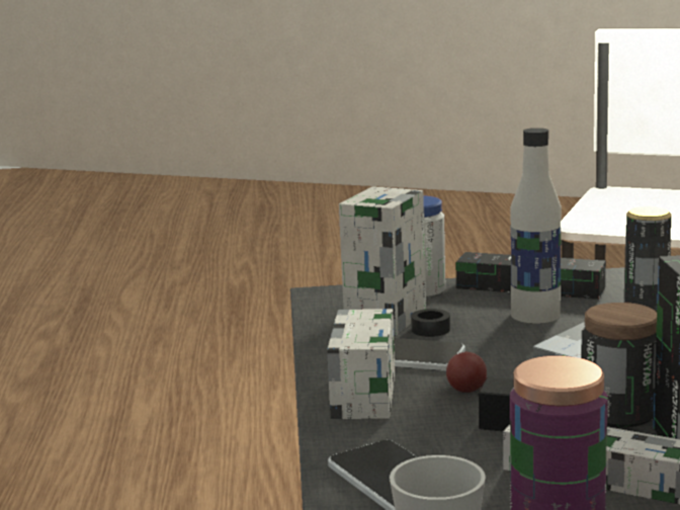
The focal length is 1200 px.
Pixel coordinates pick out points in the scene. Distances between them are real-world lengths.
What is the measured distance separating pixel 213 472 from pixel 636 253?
143.4 cm

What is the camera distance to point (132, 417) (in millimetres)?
2913

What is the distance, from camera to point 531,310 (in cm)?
145.2

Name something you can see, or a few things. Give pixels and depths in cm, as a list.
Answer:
- ball (465, 371): 124.0 cm
- can (645, 252): 140.6 cm

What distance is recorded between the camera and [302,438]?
3.852ft

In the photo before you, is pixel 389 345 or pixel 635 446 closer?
pixel 635 446

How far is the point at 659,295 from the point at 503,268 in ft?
1.500

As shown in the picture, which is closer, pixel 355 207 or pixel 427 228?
pixel 355 207

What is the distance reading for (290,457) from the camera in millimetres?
2662

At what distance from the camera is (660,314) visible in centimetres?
111.4

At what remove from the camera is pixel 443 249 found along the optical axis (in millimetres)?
1557

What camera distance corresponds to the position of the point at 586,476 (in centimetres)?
90.9

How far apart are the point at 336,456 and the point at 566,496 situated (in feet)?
0.881

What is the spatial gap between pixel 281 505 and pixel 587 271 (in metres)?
1.138

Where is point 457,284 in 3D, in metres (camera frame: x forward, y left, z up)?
(1.593, -0.156, -0.040)

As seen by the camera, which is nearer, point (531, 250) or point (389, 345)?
point (389, 345)

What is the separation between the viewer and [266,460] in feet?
8.704

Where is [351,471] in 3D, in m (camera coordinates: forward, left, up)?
(1.085, -0.011, -0.195)
